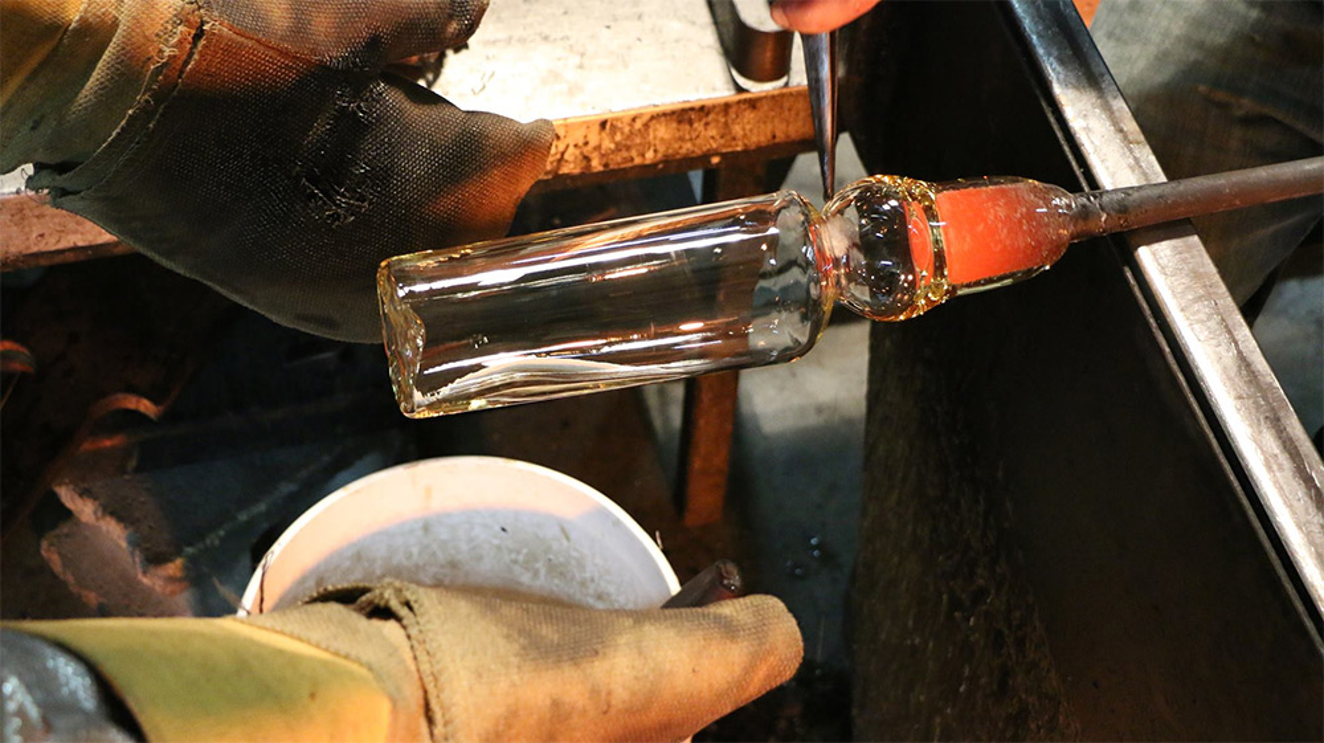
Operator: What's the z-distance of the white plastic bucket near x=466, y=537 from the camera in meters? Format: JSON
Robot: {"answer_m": 0.846}
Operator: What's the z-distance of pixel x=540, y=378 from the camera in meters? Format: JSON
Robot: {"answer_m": 0.716}
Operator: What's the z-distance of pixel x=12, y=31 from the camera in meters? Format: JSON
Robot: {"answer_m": 0.623}
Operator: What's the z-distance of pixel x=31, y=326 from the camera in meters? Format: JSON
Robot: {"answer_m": 1.141}
